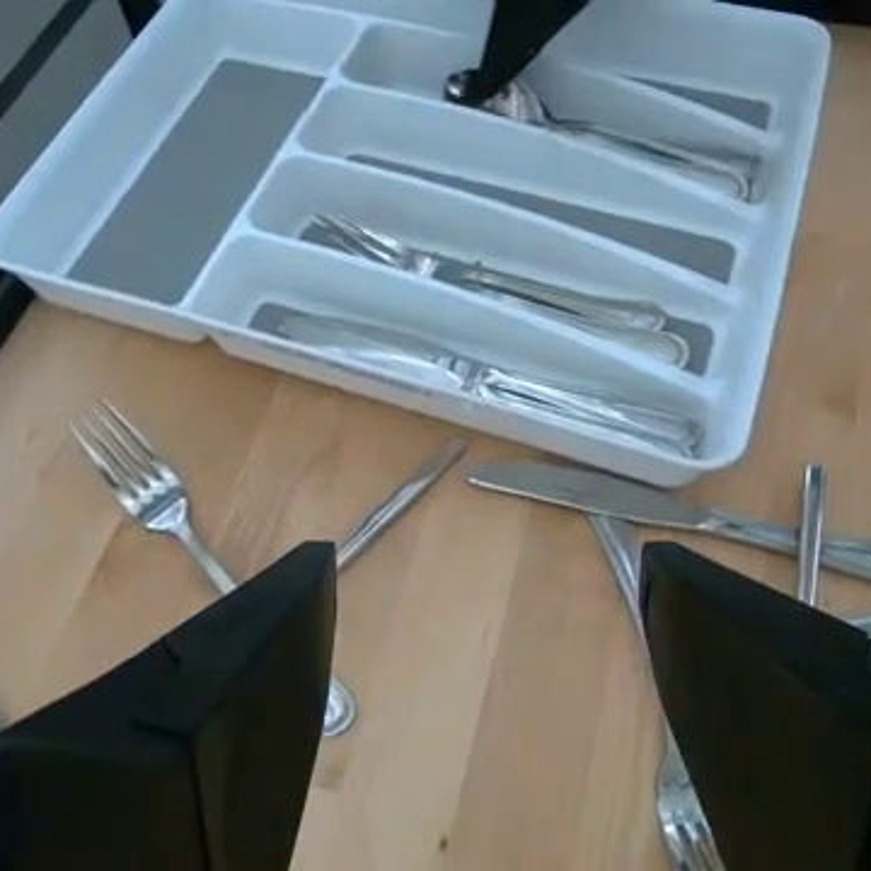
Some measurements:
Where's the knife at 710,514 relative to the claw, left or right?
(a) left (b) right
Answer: b
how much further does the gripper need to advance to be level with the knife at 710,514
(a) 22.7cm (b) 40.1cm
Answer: a
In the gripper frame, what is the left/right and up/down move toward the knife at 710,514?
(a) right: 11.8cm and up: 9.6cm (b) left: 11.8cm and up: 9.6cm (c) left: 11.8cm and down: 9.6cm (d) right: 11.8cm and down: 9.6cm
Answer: d
